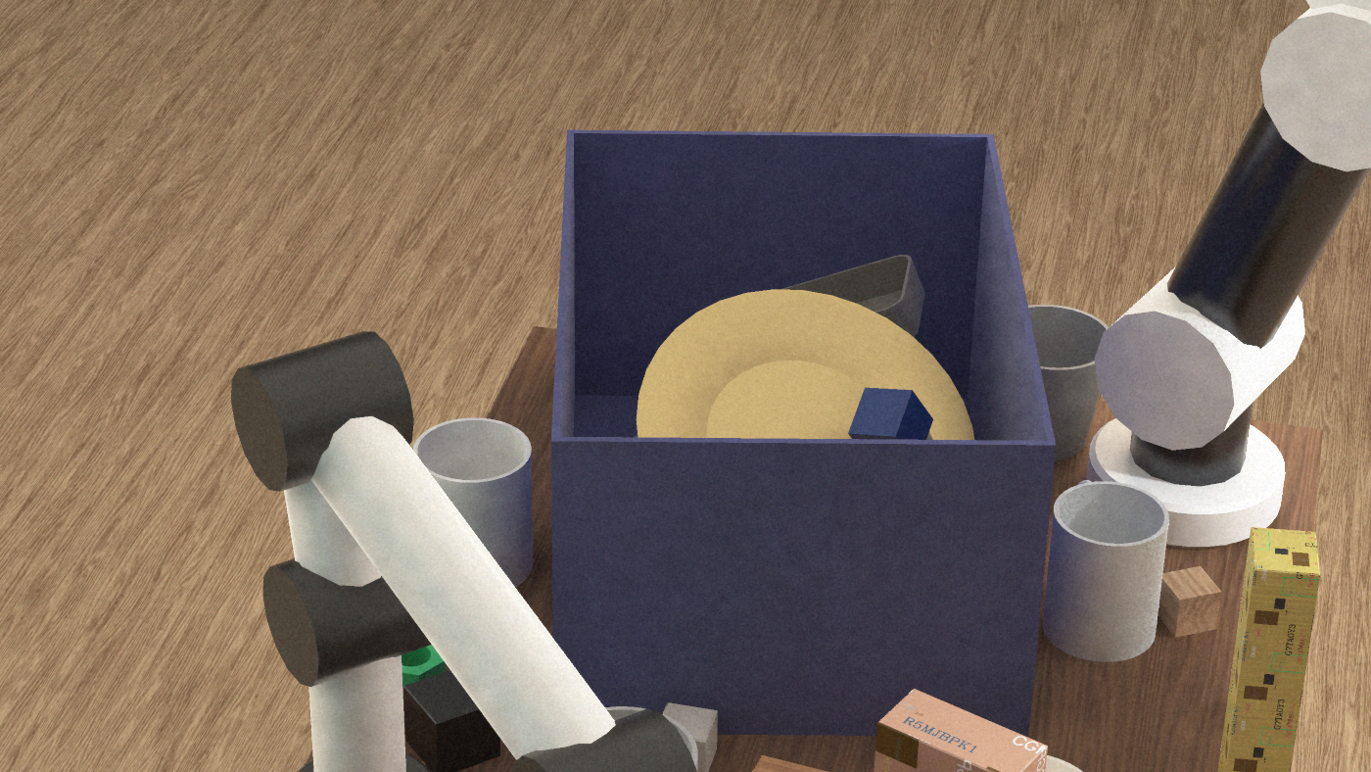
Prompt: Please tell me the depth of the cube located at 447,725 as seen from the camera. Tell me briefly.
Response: The distance from the camera to the cube located at 447,725 is 6.2 feet.

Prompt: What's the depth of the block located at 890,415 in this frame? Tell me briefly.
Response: Relative to the camera, the block located at 890,415 sits at a depth of 6.5 feet.

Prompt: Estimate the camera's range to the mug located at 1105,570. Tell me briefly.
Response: Along the camera's viewing axis, the mug located at 1105,570 is 6.6 feet out.

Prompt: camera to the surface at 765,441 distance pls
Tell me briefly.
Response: The range from the camera to the surface at 765,441 is 6.1 feet.

